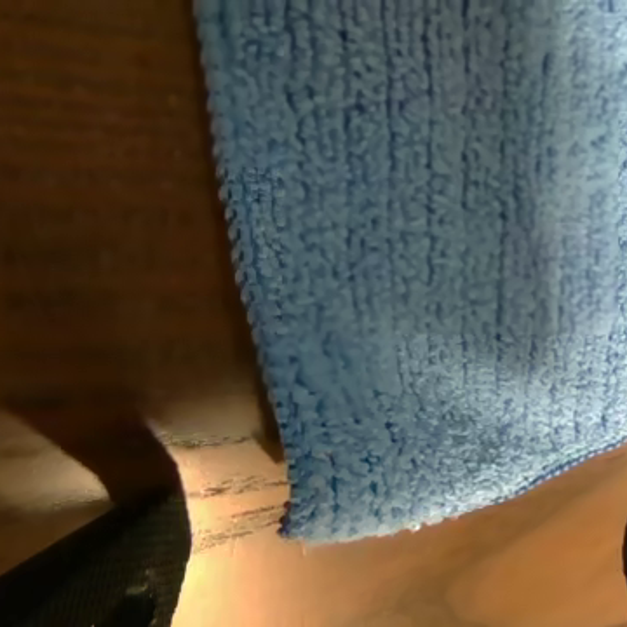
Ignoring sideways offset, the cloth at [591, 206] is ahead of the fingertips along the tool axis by 4 centimeters.
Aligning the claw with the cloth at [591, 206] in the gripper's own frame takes 4 centimeters to the right and 4 centimeters up.
